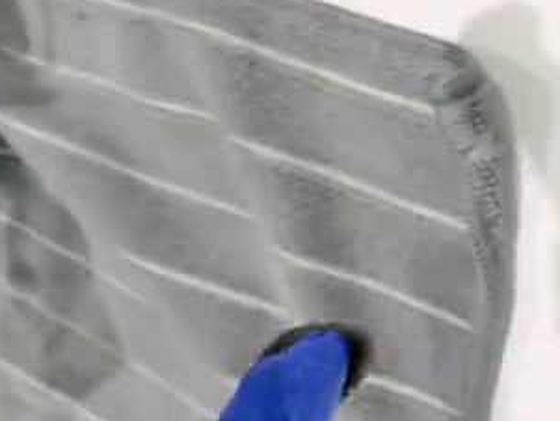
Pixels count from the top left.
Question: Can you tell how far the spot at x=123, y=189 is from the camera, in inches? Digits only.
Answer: 10.8

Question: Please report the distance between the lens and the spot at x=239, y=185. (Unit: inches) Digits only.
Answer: 9.6

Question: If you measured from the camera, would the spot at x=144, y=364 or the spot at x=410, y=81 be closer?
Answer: spot at x=410, y=81

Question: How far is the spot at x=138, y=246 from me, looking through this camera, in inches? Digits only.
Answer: 10.8

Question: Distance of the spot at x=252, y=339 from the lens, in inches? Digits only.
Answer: 9.9

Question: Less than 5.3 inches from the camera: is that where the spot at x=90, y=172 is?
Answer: nope

